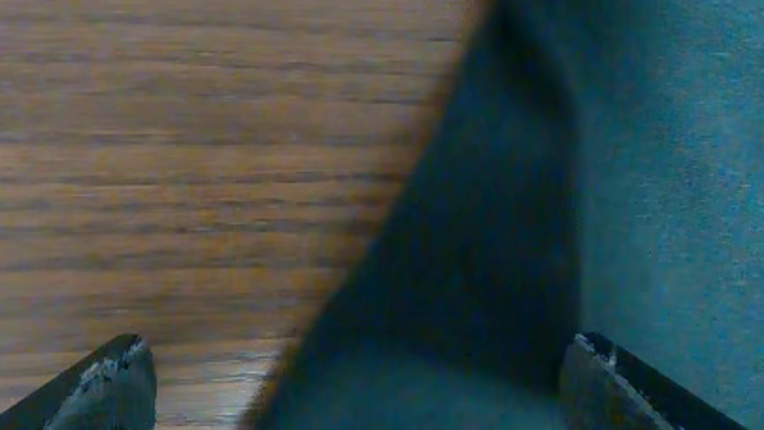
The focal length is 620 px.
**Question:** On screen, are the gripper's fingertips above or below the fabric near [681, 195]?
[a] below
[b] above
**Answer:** a

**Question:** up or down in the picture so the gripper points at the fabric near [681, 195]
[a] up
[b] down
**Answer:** a

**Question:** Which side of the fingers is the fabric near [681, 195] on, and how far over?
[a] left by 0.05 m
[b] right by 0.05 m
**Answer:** b

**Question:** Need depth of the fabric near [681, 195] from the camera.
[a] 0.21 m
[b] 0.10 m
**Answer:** b

